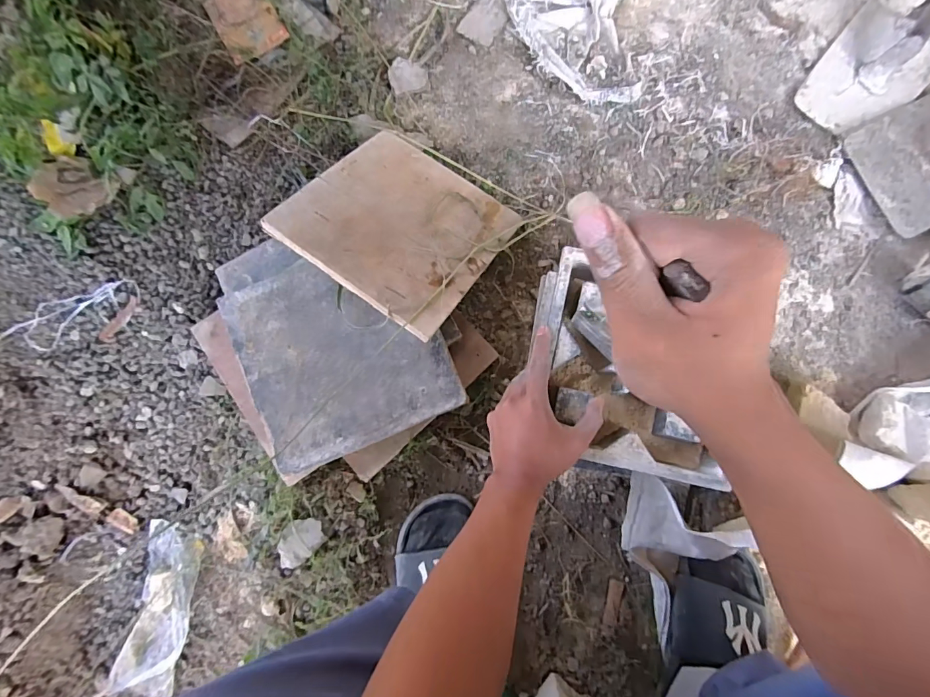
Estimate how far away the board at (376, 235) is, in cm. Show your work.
Endpoints: (312, 179), (470, 288)
Real size ≈ 24.9 cm
Size in the image = √((470 − 312)² + (288 − 179)²) = 192 px
Focal length ≈ 440 px
Depth = focal length × real size ÷ size in the image = 440 × 24.9 ÷ 192 = 57.1 cm
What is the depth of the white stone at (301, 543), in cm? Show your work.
Endpoints: (321, 522), (280, 566)
Real size ≈ 7.8 cm
Size in the image = √((321 − 280)² + (566 − 522)²) = 60 px
Depth = focal length × real size ÷ size in the image = 440 × 7.8 ÷ 60 = 57.2 cm
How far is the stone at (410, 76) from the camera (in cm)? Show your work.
Endpoints: (387, 75), (428, 75)
Real size ≈ 6.0 cm
Size in the image = 428 − 387 = 41 px
Depth = focal length × real size ÷ size in the image = 440 × 6.0 ÷ 41 = 64.4 cm
